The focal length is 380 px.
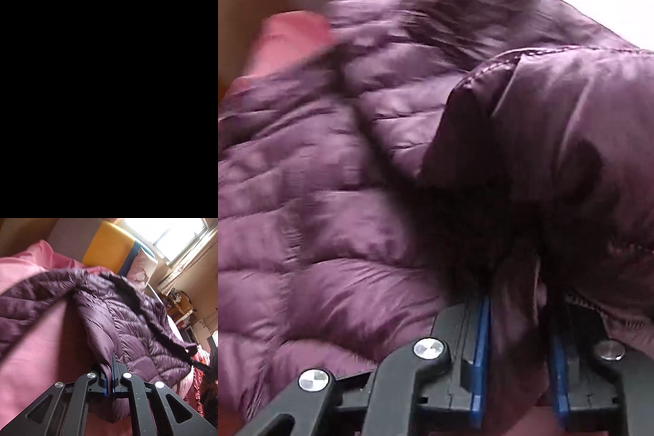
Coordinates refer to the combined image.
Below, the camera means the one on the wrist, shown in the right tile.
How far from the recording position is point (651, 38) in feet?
0.76

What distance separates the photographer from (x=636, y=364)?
0.205 feet

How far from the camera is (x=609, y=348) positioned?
68 mm

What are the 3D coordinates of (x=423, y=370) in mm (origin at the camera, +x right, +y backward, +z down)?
(-4, -70, 30)

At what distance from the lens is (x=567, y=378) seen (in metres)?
0.07

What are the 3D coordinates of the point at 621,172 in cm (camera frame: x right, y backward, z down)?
(3.5, -6.5, -0.8)

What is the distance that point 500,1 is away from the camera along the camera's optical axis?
235 mm

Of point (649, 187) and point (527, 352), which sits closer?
point (649, 187)

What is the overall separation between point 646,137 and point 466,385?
0.06 m

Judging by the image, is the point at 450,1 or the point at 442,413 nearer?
the point at 442,413

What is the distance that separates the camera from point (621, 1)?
0.26m

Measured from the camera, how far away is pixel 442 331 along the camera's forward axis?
83 millimetres

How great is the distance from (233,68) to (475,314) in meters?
1.82

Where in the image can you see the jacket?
[282, 242]

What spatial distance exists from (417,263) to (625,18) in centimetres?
26.0

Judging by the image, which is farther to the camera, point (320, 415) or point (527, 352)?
point (527, 352)

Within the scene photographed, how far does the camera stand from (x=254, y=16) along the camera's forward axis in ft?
4.03

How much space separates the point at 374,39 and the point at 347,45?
0.03m
